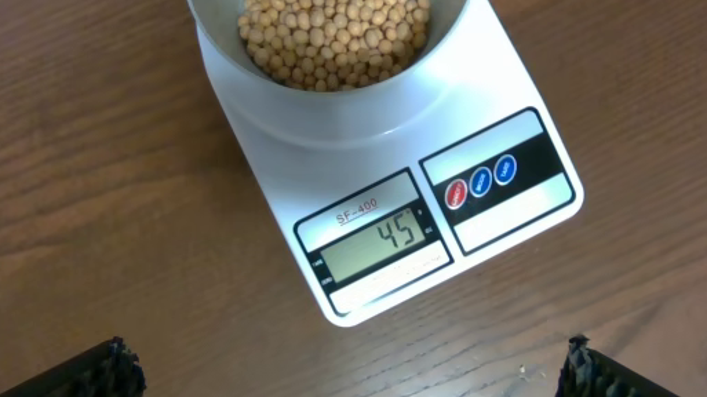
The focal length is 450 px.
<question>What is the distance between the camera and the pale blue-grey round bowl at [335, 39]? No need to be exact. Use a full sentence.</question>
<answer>From where the picture was taken, the pale blue-grey round bowl at [335, 39] is about 21 cm away.</answer>
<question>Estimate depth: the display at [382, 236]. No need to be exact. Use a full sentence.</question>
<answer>The display at [382, 236] has a depth from the camera of 23 cm.</answer>
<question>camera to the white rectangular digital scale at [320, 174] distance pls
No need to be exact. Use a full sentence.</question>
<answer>The camera sees the white rectangular digital scale at [320, 174] at a depth of 23 cm.</answer>
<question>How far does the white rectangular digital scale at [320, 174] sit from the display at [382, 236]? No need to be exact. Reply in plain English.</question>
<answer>Straight-line distance, the display at [382, 236] to the white rectangular digital scale at [320, 174]: 5 cm.</answer>
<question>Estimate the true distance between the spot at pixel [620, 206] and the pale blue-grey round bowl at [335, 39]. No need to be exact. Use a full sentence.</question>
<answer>The segment joining the spot at pixel [620, 206] and the pale blue-grey round bowl at [335, 39] has a length of 18 cm.</answer>
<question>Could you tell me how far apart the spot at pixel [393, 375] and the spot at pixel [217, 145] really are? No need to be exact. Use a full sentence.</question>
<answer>The vector from the spot at pixel [393, 375] to the spot at pixel [217, 145] has a length of 16 cm.</answer>
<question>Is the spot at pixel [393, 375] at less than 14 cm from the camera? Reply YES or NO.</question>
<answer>NO</answer>
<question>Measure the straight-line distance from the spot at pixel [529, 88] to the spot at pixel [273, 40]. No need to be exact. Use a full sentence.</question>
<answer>The distance from the spot at pixel [529, 88] to the spot at pixel [273, 40] is 13 cm.</answer>
